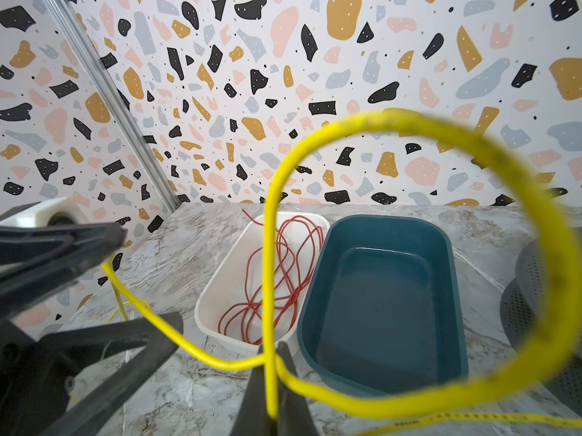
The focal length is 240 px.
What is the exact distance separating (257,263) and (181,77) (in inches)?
16.46

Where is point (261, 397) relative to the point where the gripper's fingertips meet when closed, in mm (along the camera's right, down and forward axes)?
(0, -3, -27)

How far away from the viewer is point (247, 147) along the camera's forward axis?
1.908ft

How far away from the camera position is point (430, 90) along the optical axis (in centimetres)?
41.2

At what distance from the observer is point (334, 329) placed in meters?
0.34

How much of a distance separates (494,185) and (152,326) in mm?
566

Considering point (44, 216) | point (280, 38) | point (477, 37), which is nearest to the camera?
point (44, 216)

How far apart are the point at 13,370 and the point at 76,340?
0.086 feet

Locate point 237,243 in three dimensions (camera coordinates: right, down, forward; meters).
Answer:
(-0.099, 0.044, 0.439)

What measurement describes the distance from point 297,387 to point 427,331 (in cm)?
31.2

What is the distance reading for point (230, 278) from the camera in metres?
0.42

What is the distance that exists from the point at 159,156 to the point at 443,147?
0.70 m

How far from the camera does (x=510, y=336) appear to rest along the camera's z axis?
11.92 inches

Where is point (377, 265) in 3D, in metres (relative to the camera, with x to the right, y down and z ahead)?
(0.139, 0.073, 0.415)

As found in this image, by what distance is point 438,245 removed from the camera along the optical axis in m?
0.36

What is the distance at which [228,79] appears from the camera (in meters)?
0.50

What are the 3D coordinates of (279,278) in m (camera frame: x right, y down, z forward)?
(-0.022, 0.100, 0.435)

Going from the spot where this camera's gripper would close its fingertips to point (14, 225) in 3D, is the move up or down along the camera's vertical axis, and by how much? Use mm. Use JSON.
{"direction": "up", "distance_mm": 46}

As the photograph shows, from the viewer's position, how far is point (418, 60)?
394mm

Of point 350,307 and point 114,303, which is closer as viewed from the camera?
point 350,307

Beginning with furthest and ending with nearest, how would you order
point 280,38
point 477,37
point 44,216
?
point 280,38 → point 477,37 → point 44,216

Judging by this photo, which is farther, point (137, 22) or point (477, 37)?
point (137, 22)

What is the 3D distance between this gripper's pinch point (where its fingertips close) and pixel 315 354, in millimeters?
252

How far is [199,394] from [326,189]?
0.44 m

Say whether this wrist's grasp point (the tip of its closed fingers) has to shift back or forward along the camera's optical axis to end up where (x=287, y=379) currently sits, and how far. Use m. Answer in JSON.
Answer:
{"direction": "back", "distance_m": 0.021}

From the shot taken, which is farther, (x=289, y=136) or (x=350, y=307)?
(x=289, y=136)

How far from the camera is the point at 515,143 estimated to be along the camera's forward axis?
0.42 m
